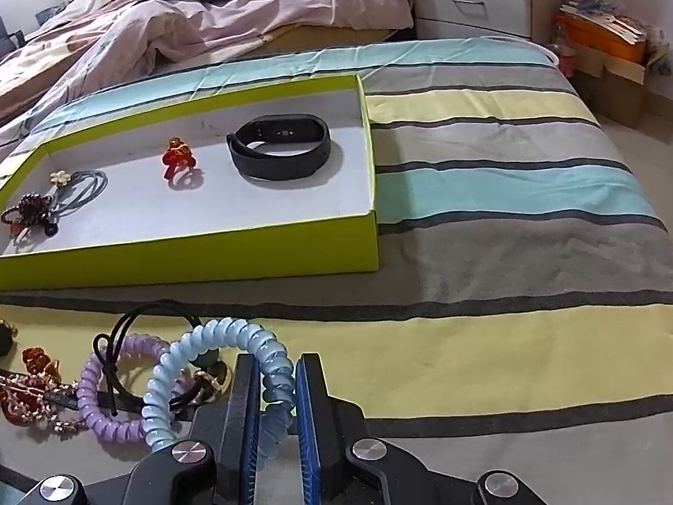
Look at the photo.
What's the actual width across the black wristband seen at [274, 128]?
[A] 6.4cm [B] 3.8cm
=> A
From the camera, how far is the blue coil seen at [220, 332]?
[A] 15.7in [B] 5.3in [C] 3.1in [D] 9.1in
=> B
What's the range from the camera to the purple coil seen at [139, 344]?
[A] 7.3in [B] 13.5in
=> A
